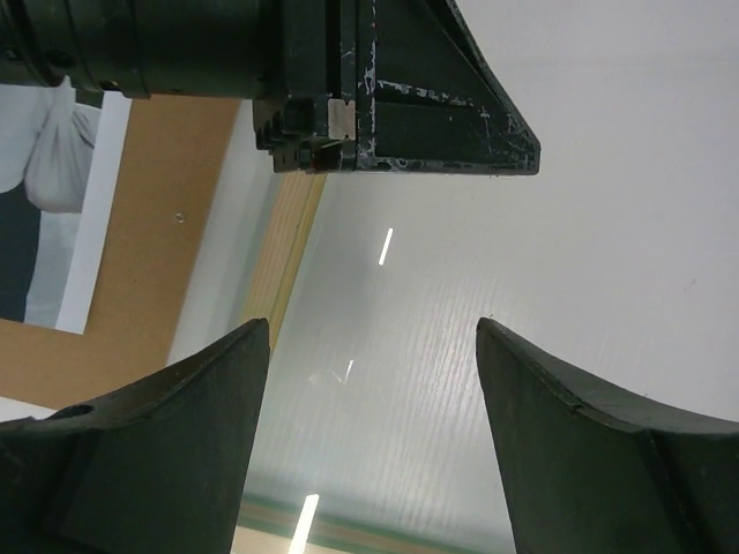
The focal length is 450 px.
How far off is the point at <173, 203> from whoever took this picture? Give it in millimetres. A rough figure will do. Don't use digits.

Two hundred forty-seven millimetres

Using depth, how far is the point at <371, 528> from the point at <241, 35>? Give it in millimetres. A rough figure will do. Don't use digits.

Two hundred sixty-one millimetres

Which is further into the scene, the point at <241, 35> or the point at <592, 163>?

The point at <592, 163>

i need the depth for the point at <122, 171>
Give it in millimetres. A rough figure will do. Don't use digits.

Two hundred forty-five millimetres

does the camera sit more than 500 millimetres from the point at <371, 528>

Nope

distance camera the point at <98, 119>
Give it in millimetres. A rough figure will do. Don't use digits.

Two hundred forty-three millimetres

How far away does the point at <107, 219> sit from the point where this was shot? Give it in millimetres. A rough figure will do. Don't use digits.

Two hundred forty-five millimetres

